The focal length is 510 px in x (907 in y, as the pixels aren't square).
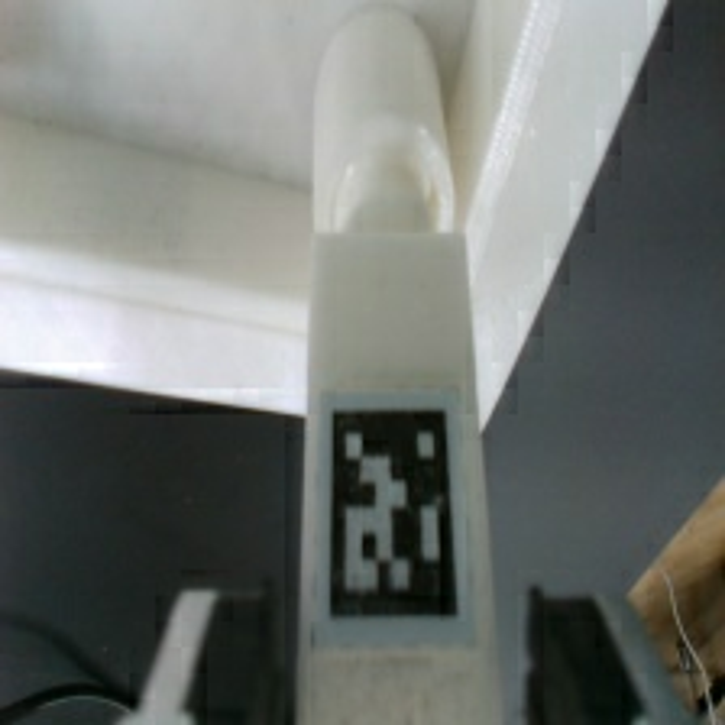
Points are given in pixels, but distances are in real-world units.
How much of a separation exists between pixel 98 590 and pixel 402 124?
22.0 centimetres

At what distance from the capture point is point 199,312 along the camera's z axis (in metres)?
0.129

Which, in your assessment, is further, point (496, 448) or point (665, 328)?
point (496, 448)

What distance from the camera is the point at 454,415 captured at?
76 millimetres

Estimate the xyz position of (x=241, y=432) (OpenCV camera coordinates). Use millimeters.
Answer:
(-50, 17, 202)

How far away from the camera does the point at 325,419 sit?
75mm

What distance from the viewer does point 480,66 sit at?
119mm

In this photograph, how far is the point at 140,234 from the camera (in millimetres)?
125

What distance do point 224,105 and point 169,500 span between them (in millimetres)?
123

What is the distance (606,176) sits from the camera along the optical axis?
0.156 metres

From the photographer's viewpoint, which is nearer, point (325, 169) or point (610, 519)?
point (325, 169)

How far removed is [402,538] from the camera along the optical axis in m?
0.071

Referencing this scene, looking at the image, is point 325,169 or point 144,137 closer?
point 325,169

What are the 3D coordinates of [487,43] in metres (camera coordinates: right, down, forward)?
(0.027, -0.040, 0.116)

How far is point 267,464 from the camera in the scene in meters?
0.213

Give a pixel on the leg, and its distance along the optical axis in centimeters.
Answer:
(396,390), 7.7 centimeters

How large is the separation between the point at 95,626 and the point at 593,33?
10.84 inches

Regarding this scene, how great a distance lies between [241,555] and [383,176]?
16.9cm
